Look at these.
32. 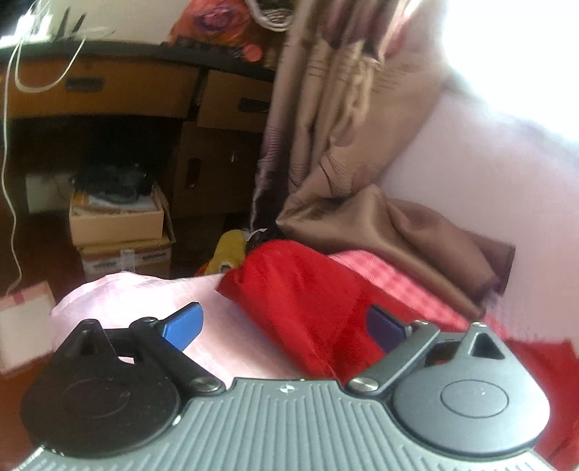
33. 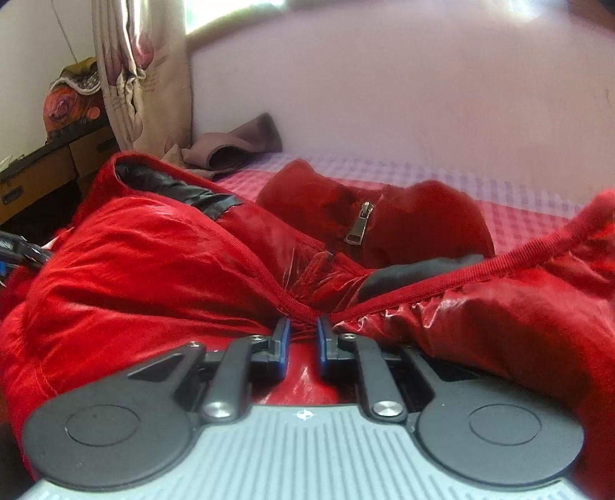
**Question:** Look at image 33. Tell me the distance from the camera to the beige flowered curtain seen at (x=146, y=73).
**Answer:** approximately 620 mm

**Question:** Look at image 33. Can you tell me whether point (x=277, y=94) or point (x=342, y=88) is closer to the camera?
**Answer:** point (x=342, y=88)

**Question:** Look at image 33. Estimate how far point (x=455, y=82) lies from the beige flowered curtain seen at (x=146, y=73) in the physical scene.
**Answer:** approximately 817 mm

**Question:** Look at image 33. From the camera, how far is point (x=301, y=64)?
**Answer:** approximately 488 mm

